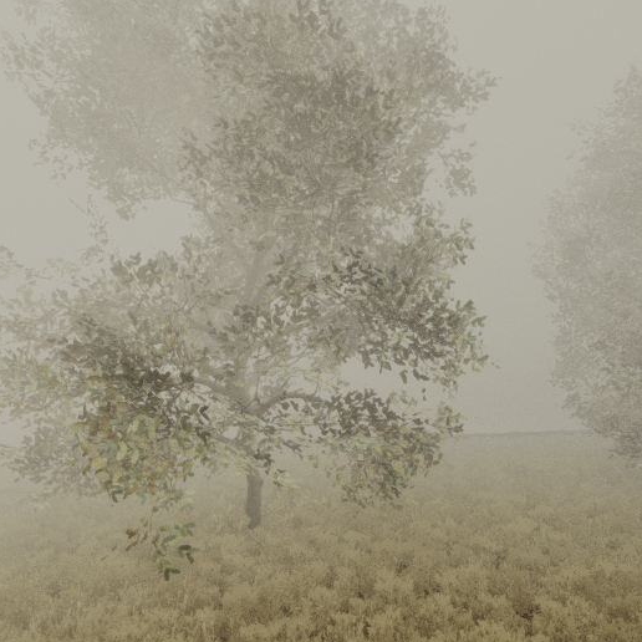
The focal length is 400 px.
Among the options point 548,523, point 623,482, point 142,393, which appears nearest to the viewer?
point 142,393

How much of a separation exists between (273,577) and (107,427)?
4180mm

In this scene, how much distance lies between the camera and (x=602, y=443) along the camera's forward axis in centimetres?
2622

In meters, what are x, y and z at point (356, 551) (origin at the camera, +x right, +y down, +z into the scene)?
(0.80, 5.21, 8.59)

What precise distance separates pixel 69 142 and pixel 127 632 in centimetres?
1160

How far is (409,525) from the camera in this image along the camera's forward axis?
32.8 feet

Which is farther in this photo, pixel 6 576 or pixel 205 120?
pixel 205 120

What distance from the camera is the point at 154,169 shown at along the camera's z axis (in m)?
12.0

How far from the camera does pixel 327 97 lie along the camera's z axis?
6.57m

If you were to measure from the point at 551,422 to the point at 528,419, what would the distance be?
6.84m

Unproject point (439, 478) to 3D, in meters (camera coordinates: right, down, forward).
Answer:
(5.40, 7.17, 17.41)

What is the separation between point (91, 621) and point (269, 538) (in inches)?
156

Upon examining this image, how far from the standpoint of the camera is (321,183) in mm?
8805

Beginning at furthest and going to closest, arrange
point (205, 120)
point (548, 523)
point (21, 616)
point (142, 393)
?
1. point (205, 120)
2. point (548, 523)
3. point (21, 616)
4. point (142, 393)

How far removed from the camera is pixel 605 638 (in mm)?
5288

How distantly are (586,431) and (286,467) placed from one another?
88.8 feet

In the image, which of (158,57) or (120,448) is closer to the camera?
(120,448)

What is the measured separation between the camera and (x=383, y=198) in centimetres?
1172

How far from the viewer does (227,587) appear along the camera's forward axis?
7.52m

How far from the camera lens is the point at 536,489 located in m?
13.4

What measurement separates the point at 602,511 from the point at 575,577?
6221 mm

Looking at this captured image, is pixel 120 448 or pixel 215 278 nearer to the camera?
pixel 120 448

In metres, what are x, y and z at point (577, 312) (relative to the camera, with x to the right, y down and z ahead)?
(13.52, -0.37, 20.51)
